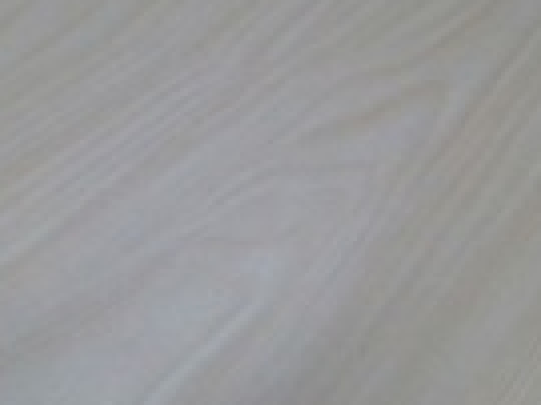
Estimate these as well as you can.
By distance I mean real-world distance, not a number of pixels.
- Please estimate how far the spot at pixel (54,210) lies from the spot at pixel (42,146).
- 0.028 meters
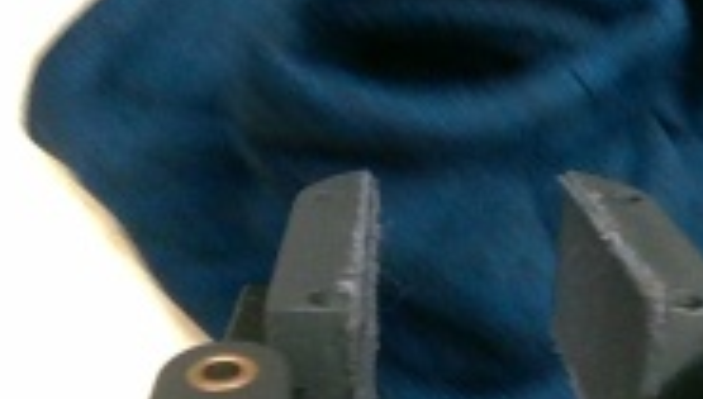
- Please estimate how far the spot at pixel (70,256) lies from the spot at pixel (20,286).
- 0.012 meters
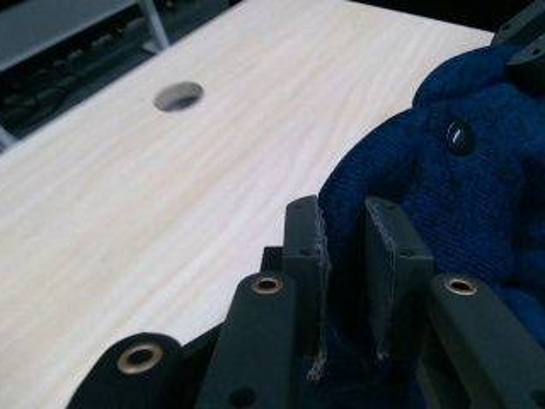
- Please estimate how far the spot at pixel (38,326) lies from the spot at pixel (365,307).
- 0.233 meters
